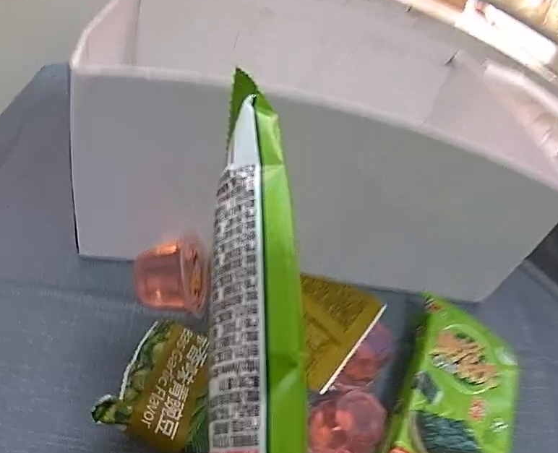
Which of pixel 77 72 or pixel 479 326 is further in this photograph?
pixel 479 326

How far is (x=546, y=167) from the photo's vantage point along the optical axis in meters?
0.263

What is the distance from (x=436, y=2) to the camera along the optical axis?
584 mm

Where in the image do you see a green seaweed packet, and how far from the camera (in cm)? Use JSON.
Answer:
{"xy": [257, 357], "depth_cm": 7.1}

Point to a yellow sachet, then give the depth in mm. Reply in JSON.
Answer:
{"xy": [337, 321], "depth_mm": 215}

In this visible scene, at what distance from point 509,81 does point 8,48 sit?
57.1cm

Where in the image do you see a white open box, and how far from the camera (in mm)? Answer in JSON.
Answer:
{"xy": [326, 169], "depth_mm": 216}

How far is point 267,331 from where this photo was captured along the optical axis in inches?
2.88

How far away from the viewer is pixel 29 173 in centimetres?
28.2

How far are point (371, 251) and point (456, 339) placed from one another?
7.1 cm

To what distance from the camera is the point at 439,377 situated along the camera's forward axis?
0.690 ft

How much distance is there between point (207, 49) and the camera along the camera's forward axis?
1.184 ft

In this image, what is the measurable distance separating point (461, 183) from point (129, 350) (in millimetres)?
194

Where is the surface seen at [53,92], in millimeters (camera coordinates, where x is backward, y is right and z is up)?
(-370, -203, 139)

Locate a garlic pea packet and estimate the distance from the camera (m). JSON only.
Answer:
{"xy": [167, 390], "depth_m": 0.178}

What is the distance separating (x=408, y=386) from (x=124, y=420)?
14.1 cm

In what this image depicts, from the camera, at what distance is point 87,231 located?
0.747ft

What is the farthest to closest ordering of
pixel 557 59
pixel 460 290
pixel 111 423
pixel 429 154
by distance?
pixel 557 59 → pixel 460 290 → pixel 429 154 → pixel 111 423

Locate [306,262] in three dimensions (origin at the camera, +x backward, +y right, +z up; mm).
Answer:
(-263, 16, -21)

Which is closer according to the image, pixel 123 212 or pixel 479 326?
pixel 123 212

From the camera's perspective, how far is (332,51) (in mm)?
373
